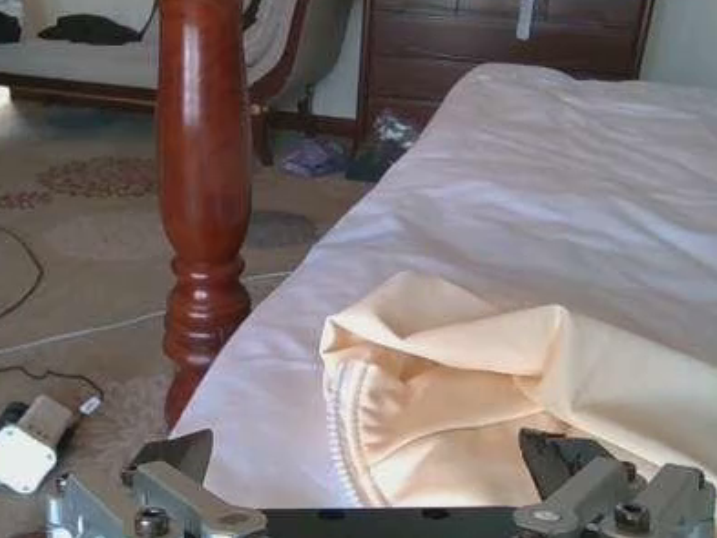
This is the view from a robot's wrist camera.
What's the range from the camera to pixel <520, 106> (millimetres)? 1239 mm.
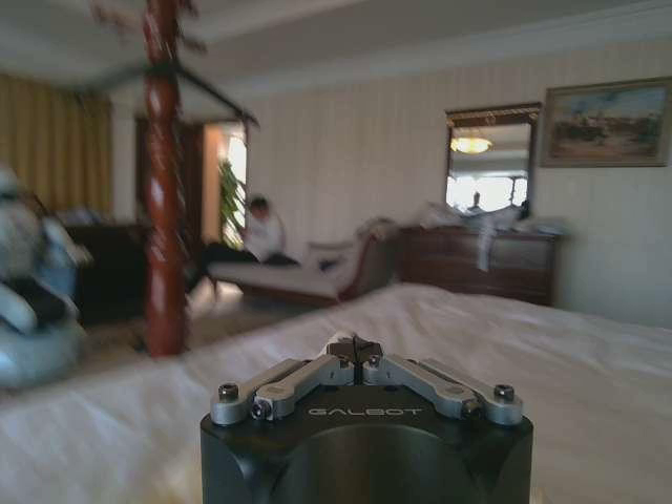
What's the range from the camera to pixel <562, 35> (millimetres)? 3148 mm.
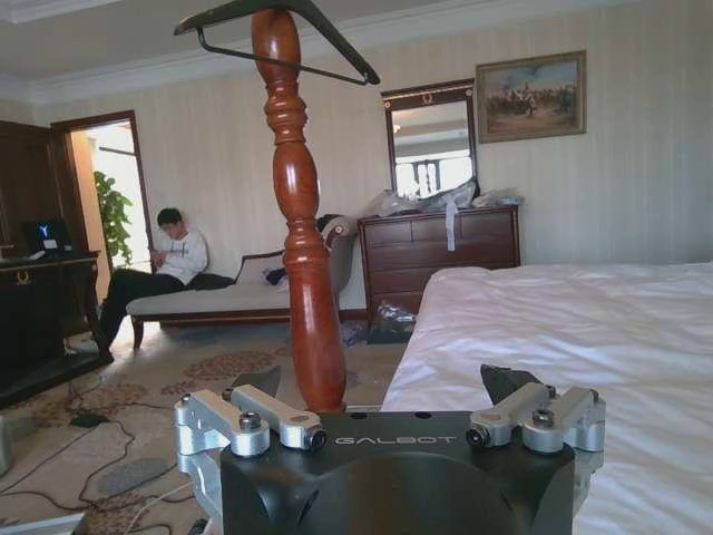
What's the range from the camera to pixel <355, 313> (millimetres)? 3951 mm.
